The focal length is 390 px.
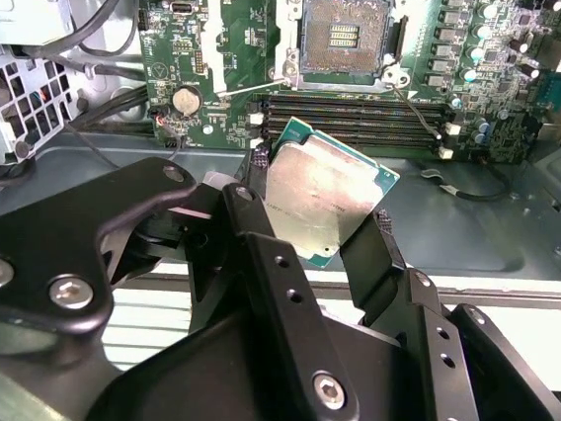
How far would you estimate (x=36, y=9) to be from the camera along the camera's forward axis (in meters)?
0.193

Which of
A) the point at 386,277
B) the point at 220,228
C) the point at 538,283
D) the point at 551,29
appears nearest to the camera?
the point at 220,228

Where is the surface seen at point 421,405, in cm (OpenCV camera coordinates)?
(2.7, 3.8, 7.4)

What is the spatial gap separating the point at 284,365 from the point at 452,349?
49mm

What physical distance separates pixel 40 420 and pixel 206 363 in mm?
25

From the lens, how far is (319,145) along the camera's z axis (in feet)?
0.465

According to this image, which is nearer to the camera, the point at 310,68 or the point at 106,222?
the point at 106,222

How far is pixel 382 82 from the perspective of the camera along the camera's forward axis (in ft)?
0.937

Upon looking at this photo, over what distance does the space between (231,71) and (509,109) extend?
21.2 centimetres

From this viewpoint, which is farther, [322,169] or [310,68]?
[310,68]

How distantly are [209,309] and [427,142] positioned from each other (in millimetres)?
263

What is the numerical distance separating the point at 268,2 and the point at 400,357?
244mm

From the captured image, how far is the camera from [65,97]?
0.298m

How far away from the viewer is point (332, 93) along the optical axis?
29.2 cm

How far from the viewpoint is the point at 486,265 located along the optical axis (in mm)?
225

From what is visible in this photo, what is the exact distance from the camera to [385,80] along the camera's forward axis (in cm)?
28.1

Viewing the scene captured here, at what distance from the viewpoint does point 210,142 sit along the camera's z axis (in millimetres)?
320

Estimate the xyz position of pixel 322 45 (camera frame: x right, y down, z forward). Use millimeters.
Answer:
(29, -114, 272)

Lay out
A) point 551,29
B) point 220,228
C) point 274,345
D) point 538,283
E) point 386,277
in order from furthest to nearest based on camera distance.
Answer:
point 551,29 > point 538,283 > point 386,277 > point 220,228 > point 274,345

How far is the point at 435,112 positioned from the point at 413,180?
0.053 m

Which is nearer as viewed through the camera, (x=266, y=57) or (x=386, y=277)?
(x=386, y=277)

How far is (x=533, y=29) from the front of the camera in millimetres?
263

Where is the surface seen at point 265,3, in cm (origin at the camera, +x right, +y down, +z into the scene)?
(-1.0, -13.8, 26.0)
